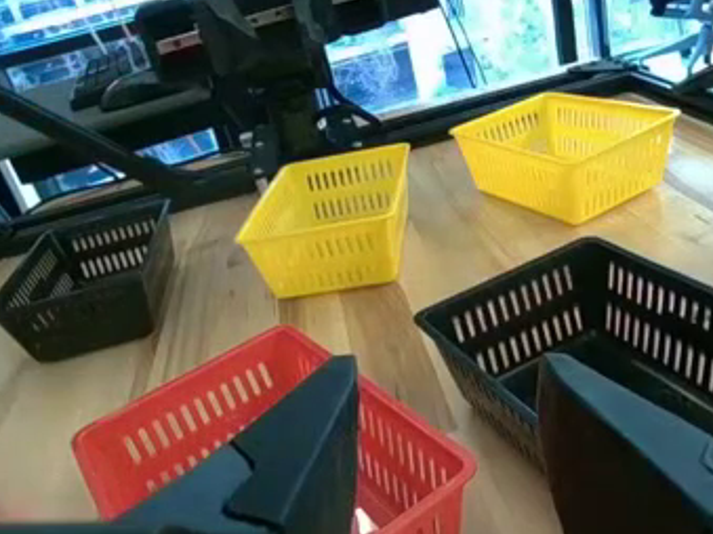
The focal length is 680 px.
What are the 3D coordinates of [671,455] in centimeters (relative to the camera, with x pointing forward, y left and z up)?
(7.0, -3.3, -2.0)

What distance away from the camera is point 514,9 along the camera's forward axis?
323.7 cm

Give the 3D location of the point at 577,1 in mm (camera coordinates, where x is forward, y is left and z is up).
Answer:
(3155, -1037, 1249)

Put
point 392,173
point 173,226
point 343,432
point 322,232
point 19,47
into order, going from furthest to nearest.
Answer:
point 19,47 > point 173,226 > point 392,173 > point 322,232 > point 343,432

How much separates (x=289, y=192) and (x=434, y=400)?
272mm

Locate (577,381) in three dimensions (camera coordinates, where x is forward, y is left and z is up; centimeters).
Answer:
(9.2, -3.0, -1.6)

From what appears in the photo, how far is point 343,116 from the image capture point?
2.463 feet

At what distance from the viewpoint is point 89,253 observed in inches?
25.09

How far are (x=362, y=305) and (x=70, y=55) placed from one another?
3.157 meters

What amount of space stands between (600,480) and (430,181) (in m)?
0.593

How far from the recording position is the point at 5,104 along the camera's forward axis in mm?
716

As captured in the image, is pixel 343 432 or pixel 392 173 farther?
pixel 392 173

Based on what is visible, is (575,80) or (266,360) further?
(575,80)

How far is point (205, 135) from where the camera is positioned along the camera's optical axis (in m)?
1.113

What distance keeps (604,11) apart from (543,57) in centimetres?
34.5

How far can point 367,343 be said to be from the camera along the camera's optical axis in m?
0.436

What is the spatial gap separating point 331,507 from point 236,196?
2.332 feet

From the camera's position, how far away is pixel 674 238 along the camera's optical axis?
1.504ft

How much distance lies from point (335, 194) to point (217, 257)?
12.1cm

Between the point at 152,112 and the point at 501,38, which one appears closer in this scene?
the point at 152,112

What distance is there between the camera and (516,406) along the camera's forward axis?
288mm

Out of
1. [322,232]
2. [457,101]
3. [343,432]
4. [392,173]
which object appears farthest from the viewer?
[457,101]

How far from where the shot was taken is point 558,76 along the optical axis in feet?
2.638
